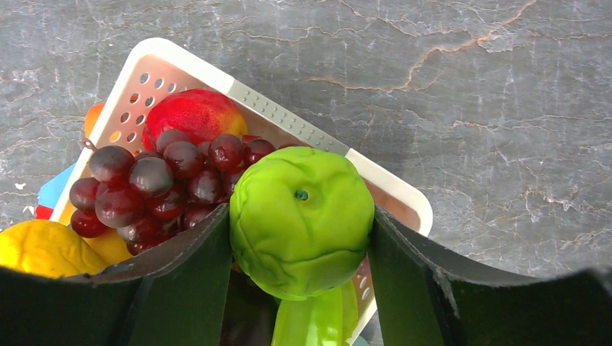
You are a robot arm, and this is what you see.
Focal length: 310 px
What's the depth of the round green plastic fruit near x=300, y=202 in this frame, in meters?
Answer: 0.120 m
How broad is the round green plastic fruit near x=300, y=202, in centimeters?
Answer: 5.7 cm
